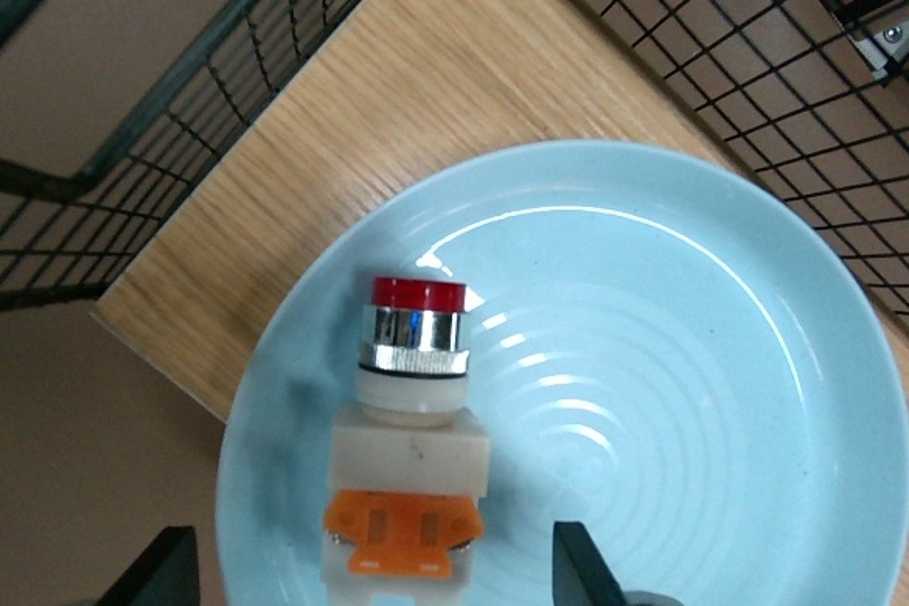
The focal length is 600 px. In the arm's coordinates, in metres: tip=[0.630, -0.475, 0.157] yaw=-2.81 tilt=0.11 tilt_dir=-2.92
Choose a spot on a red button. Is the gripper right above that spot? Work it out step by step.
Red button: at (392, 291)
Going straight down, the gripper lands at: (378, 537)
Gap right in the image ≈ 0.004 m
Gap up in the image ≈ 0.069 m
Image right, in the arm's axes = (cos(yaw), sin(yaw)) = (cos(-2.81), sin(-2.81)) = (-0.946, -0.326)
Image up, in the arm's axes = (-sin(yaw), cos(yaw)) = (0.326, -0.946)
Move = gap right × image right + gap up × image up = 0.004 × (-0.946, -0.326) + 0.069 × (0.326, -0.946) = (0.019, -0.067) m
New position = tip + move = (0.630, -0.475) + (0.019, -0.067) = (0.649, -0.542) m
Distance to move = √(0.019² + (-0.067)²) = 0.070 m
Lined up (within 0.02 m)? 0.070 ≥ 0.02, so no
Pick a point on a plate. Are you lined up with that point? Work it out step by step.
Plate: at (686, 392)
Going straight down, the gripper lands at: (378, 537)
Gap right in the image ≈ 0.089 m
Gap up in the image ≈ 0.036 m
Image right, in the arm's axes = (cos(yaw), sin(yaw)) = (cos(-2.81), sin(-2.81)) = (-0.946, -0.326)
Image up, in the arm's axes = (-sin(yaw), cos(yaw)) = (0.326, -0.946)
Move = gap right × image right + gap up × image up = 0.089 × (-0.946, -0.326) + 0.036 × (0.326, -0.946) = (-0.072, -0.063) m
New position = tip + move = (0.630, -0.475) + (-0.072, -0.063) = (0.558, -0.538) m
Distance to move = √((-0.072)² + (-0.063)²) = 0.096 m
Lined up (within 0.02 m)? 0.096 ≥ 0.02, so no
